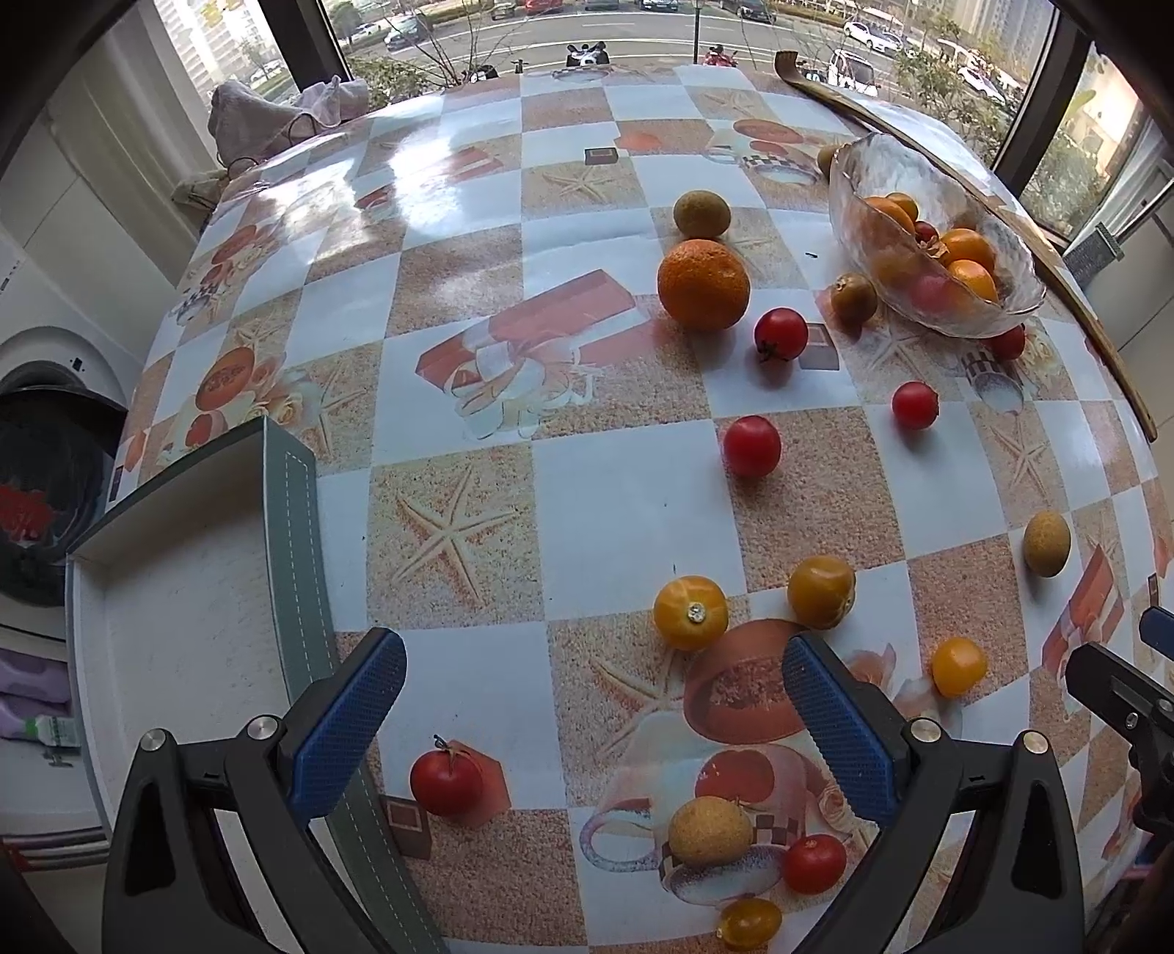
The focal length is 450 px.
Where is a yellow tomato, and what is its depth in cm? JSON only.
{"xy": [690, 614], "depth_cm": 12.0}
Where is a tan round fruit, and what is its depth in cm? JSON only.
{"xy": [711, 829], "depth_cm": 9.9}
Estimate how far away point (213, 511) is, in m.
0.16
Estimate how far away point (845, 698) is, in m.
0.07
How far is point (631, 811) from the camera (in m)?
0.12
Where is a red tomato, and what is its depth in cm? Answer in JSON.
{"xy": [752, 445], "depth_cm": 13.8}
